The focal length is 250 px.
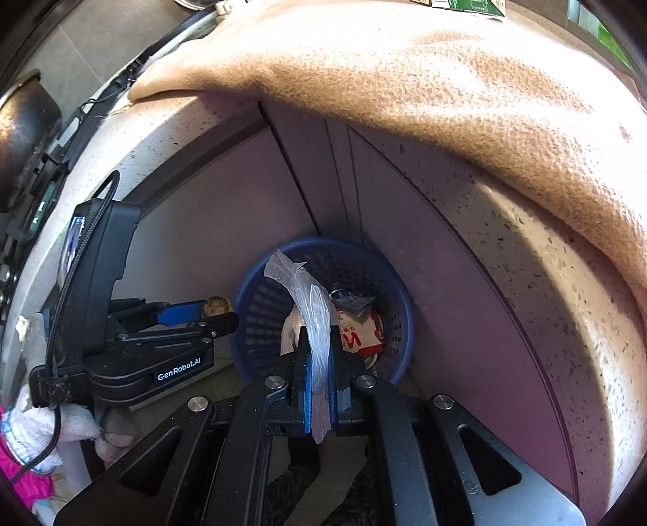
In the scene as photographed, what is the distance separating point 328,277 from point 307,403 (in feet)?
1.272

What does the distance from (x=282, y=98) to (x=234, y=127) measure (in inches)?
4.40

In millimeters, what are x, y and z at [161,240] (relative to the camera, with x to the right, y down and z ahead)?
(-173, -32, 233)

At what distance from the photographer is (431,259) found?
0.607ft

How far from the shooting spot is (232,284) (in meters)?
0.385

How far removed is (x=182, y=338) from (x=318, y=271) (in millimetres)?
307

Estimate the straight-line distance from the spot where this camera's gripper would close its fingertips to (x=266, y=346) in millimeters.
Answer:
302

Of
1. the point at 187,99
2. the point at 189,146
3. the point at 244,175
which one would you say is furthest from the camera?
the point at 244,175

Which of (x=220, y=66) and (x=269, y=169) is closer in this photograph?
(x=220, y=66)

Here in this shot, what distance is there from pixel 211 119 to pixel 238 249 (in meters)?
0.198

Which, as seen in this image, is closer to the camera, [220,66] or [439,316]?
[220,66]

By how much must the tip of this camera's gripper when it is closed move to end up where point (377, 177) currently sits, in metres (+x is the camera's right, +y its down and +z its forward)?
(0.047, -0.113, 0.066)

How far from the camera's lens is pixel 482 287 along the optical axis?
0.129 meters

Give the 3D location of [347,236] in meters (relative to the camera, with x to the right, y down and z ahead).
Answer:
(0.051, -0.058, 0.443)

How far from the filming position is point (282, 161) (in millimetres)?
239

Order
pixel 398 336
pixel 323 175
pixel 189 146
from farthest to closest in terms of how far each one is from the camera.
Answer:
pixel 398 336, pixel 323 175, pixel 189 146

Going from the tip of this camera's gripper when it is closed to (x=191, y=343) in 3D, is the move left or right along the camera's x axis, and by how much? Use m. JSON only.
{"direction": "left", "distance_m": 0.075}

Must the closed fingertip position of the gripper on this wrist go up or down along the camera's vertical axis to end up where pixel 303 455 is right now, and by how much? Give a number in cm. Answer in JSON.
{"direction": "down", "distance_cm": 57.8}

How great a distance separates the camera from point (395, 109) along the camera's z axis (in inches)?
2.63

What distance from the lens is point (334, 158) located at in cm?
27.0

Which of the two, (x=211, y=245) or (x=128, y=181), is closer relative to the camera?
(x=128, y=181)

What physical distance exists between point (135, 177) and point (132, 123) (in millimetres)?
65

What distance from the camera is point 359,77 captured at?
7.0 centimetres

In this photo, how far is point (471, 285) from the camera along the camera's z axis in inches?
5.60

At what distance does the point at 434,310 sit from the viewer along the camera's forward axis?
23.6cm

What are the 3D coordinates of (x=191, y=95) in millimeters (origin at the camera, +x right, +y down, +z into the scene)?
(-91, -123, 127)
